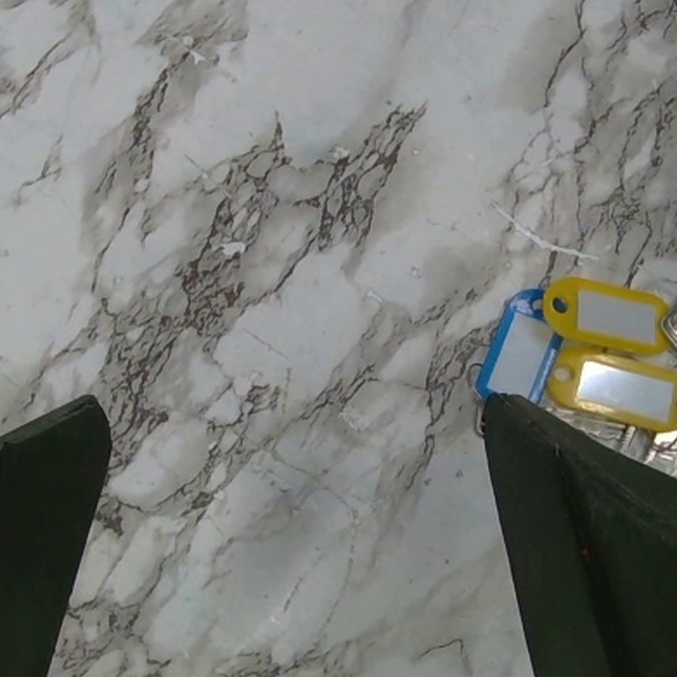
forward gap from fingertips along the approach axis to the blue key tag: 6.0 cm.
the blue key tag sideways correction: Right: 7.4 cm.
